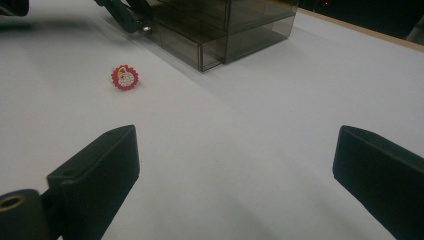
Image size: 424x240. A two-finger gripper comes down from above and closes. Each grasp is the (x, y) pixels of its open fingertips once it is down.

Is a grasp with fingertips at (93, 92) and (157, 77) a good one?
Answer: Yes

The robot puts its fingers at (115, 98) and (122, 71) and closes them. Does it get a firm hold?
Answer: Yes

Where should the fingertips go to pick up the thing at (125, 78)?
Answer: [[102, 88], [148, 78]]

